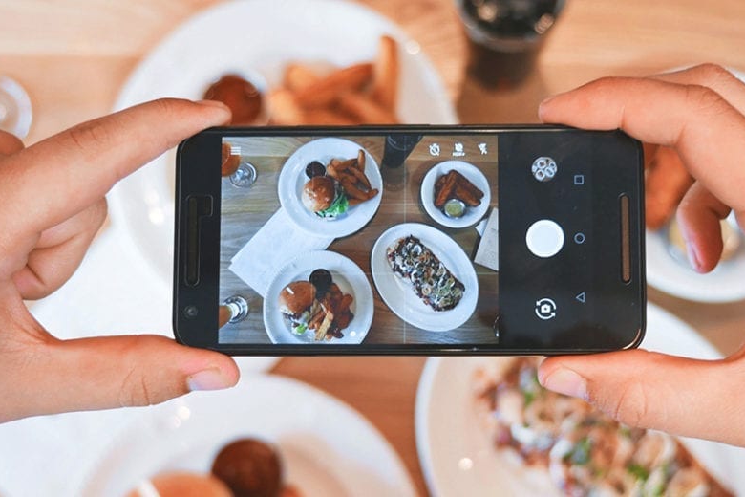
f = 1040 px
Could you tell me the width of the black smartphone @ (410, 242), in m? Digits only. 0.070
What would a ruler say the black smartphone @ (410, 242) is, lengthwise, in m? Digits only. 0.146
